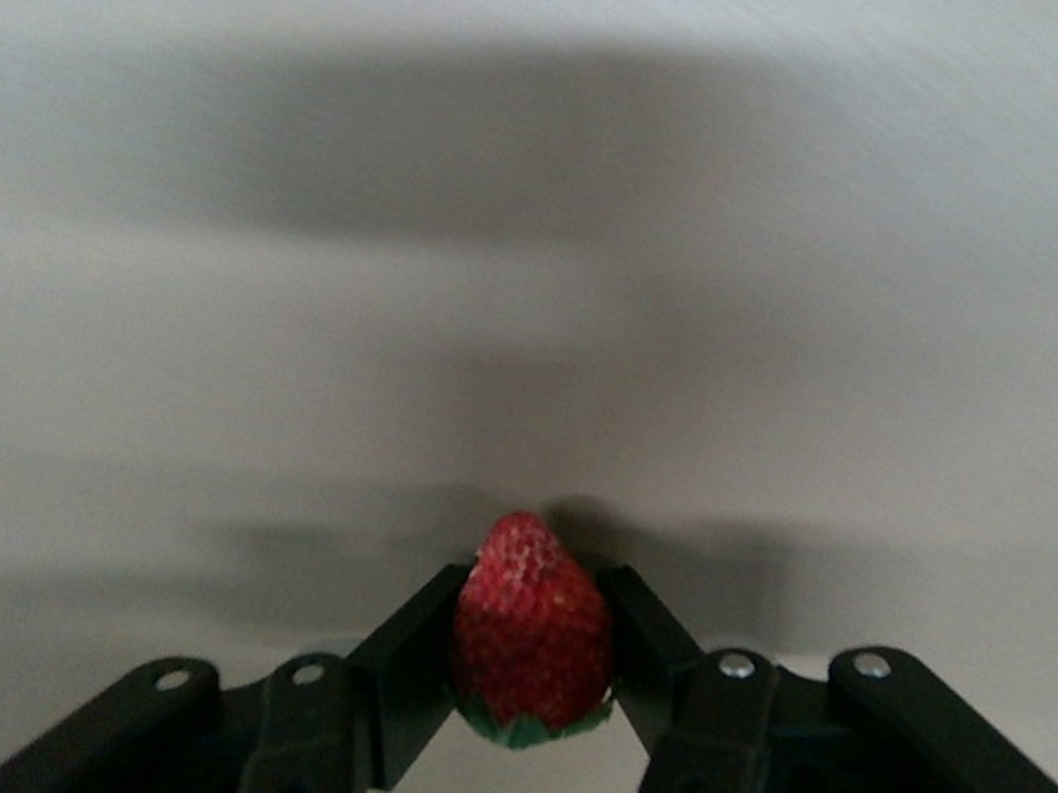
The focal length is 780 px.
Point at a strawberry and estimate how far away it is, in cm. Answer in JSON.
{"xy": [532, 661], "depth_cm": 12.6}
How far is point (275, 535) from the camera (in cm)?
15.5
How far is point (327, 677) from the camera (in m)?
0.11
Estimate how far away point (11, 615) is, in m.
0.17
